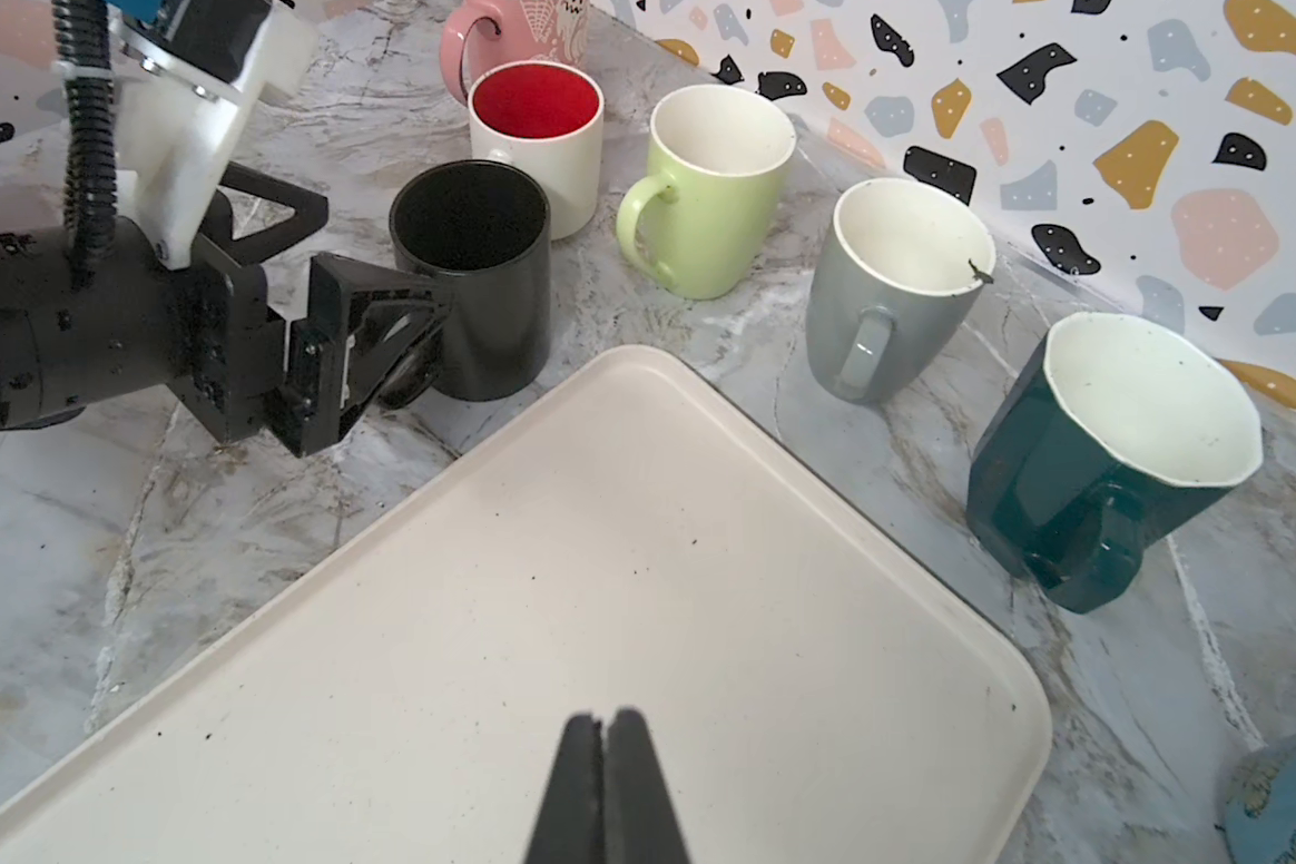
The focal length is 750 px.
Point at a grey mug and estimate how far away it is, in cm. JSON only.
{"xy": [906, 249], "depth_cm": 41.2}
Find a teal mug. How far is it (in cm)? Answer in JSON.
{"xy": [1062, 518], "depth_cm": 32.3}
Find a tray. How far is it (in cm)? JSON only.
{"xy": [276, 838], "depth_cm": 28.5}
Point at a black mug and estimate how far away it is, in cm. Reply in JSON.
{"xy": [469, 212], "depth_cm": 41.2}
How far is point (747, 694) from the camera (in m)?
0.33
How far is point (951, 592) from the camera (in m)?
0.35
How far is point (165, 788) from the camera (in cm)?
29.3
